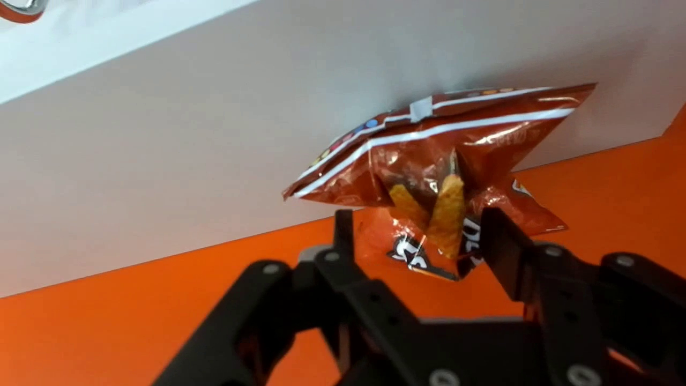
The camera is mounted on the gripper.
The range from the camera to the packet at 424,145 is 0.164 m.
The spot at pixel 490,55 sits 0.180 m from the camera.
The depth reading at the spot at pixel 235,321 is 0.095 m.
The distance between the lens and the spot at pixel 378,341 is 0.082 m.
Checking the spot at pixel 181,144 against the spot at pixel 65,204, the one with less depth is the spot at pixel 181,144.
